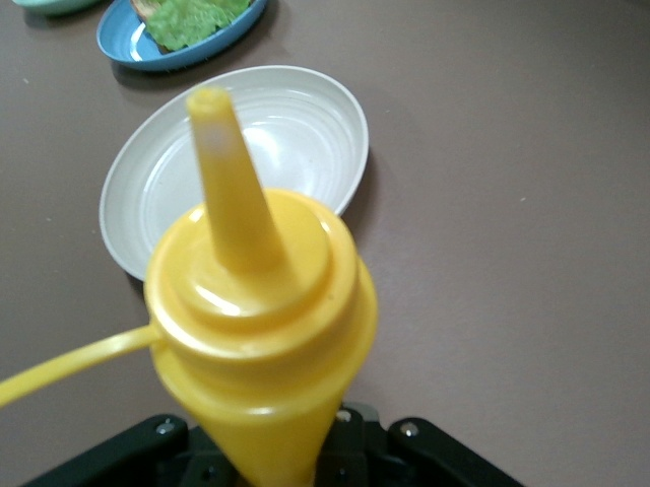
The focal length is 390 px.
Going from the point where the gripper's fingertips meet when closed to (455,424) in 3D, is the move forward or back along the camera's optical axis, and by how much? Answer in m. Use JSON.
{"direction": "forward", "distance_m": 0.022}

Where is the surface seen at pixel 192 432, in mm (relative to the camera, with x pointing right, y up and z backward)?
(-40, -56, -116)

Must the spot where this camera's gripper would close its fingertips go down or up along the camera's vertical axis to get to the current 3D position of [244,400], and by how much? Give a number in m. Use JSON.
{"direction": "up", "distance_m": 0.031}

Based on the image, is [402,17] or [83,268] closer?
[83,268]

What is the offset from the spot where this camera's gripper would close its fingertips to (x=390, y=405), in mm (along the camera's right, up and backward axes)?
(42, -21, -33)

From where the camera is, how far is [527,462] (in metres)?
0.173

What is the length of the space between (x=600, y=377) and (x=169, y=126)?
13.34 inches

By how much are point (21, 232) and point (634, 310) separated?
1.416ft

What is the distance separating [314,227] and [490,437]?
160mm

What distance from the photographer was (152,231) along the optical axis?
0.280 m

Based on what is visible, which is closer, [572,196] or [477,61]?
[572,196]

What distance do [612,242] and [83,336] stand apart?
0.328 metres

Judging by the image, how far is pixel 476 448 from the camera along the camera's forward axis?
180 mm

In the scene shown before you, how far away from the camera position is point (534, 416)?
181 mm

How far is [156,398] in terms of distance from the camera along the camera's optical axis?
22.7cm

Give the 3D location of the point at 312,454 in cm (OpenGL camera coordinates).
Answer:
(-0.4, -5.2, -9.8)

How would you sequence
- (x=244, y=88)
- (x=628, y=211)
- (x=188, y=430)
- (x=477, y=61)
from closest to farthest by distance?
(x=188, y=430) → (x=628, y=211) → (x=477, y=61) → (x=244, y=88)

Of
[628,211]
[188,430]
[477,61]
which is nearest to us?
[188,430]

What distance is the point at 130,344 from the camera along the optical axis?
0.093 meters

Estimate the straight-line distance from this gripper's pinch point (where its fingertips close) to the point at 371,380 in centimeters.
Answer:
5.4

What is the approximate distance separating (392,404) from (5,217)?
1.183 ft

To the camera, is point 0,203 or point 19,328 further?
point 0,203

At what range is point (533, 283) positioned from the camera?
21.2 cm

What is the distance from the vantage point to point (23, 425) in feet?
0.776

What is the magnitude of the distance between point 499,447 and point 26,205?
402mm

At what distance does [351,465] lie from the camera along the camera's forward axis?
9.0 cm

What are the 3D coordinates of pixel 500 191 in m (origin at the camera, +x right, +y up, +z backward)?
(0.108, 0.034, -0.245)
